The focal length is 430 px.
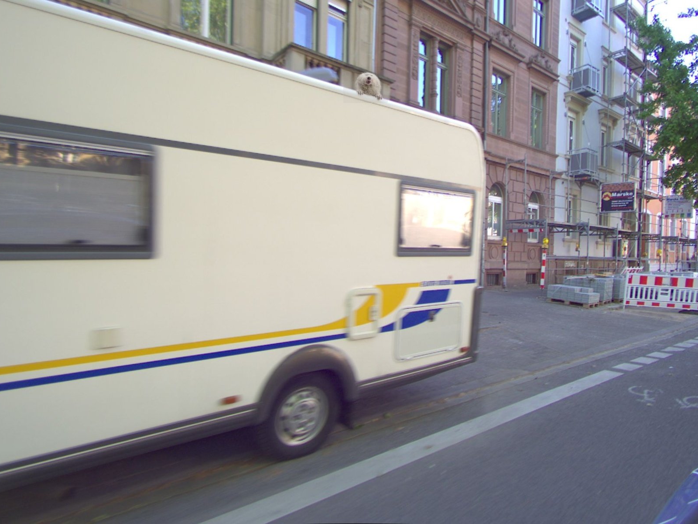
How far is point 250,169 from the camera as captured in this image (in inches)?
114

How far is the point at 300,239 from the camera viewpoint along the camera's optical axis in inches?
124

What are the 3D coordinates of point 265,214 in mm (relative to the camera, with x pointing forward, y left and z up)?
(2973, 568, 315)

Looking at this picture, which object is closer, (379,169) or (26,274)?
(26,274)

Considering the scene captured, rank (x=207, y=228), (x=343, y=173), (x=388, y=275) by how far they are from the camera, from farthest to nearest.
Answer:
(x=388, y=275) → (x=343, y=173) → (x=207, y=228)

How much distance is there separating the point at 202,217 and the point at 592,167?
754 inches

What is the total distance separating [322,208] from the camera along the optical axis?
3.24 meters

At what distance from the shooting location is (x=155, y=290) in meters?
2.58

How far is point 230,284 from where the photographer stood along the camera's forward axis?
9.37ft

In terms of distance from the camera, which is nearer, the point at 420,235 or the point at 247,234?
the point at 247,234

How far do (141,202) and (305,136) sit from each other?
1199mm

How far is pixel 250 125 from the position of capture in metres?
2.85

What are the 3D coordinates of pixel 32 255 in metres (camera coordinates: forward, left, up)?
(2.23, 1.60, 0.03)

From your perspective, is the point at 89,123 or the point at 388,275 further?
the point at 388,275

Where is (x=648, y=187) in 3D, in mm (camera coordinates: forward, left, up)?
(20880, -14687, 3518)

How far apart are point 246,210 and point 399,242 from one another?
55.0 inches

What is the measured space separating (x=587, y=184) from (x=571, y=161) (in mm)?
1794

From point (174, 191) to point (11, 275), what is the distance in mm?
887

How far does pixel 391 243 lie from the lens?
3679 mm

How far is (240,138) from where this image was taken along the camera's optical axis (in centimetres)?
282

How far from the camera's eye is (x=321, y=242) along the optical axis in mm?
3252

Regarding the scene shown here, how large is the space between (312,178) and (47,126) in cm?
158

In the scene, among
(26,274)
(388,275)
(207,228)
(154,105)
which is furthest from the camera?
(388,275)
